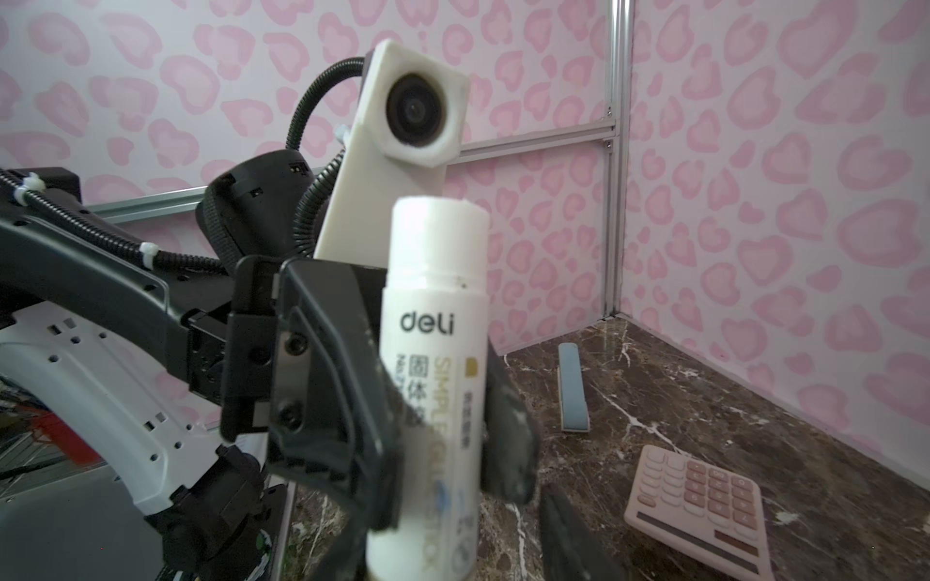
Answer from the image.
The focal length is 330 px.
If the arm jogs its gripper a bit to the right in the camera image, does that move it toward or away from the pink calculator near (x=695, y=505)? -> toward
If the white tube near (x=434, y=307) were picked up and set down right beside the pink calculator near (x=695, y=505), would it have moved mostly toward the camera or away from the camera? -> away from the camera
Suppose a hand passes sideways just in front of the lens, blocking the white tube near (x=434, y=307) later than the pink calculator near (x=695, y=505). From which side, right or left, did it enter? -> right
Trimming the image from the bottom edge upward, which of the pink calculator near (x=695, y=505) or the white tube near (x=434, y=307) stays visible longer? -> the white tube
Is the claim 'the pink calculator near (x=695, y=505) is nearer the camera than the white tube near (x=434, y=307)' false? -> yes
Trimming the image upward from its lower edge, which of the white tube near (x=434, y=307) or the pink calculator near (x=695, y=505) is the last to be trimmed off? -> the white tube
